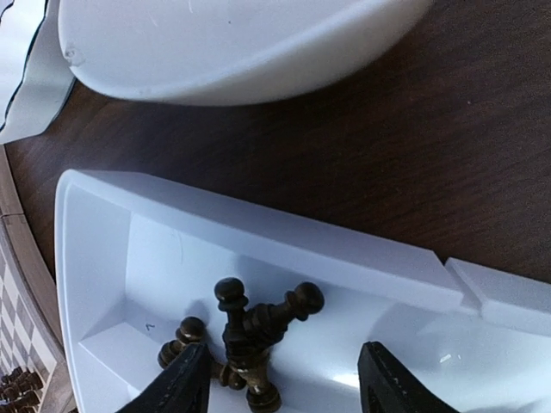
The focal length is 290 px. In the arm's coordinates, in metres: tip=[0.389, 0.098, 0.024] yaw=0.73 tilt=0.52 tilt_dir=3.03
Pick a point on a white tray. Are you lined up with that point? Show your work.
White tray: pixel (146, 244)
Going straight down, the gripper lands at: (295, 345)
Error right in the picture ≈ -0.071 m
Error up in the picture ≈ 0.036 m
Picture right, in the arm's axes = (cos(yaw), sin(yaw)) = (cos(0.73), sin(0.73)) = (0.745, 0.667)
Picture up, in the arm's axes = (-sin(yaw), cos(yaw)) = (-0.667, 0.745)
Move = error right · picture right + error up · picture up = -0.071 · (0.745, 0.667) + 0.036 · (-0.667, 0.745) = (-0.077, -0.021) m
Target = tip + move = (0.389, 0.098) + (-0.077, -0.021) = (0.312, 0.077) m
Distance to move = √((-0.077)² + (-0.021)²) = 0.080 m
Lined up (within 0.02 m)? 0.080 ≥ 0.02, so no
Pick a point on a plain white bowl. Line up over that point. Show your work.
Plain white bowl: pixel (195, 52)
Going straight down, the gripper lands at: (295, 345)
Error right in the picture ≈ -0.026 m
Error up in the picture ≈ 0.107 m
Picture right, in the arm's axes = (cos(yaw), sin(yaw)) = (cos(0.73), sin(0.73)) = (0.745, 0.667)
Picture up, in the arm's axes = (-sin(yaw), cos(yaw)) = (-0.667, 0.745)
Move = error right · picture right + error up · picture up = -0.026 · (0.745, 0.667) + 0.107 · (-0.667, 0.745) = (-0.091, 0.062) m
Target = tip + move = (0.389, 0.098) + (-0.091, 0.062) = (0.298, 0.160) m
Distance to move = √((-0.091)² + 0.062²) = 0.110 m
Lined up before moving (within 0.02 m)? 0.110 ≥ 0.02, so no
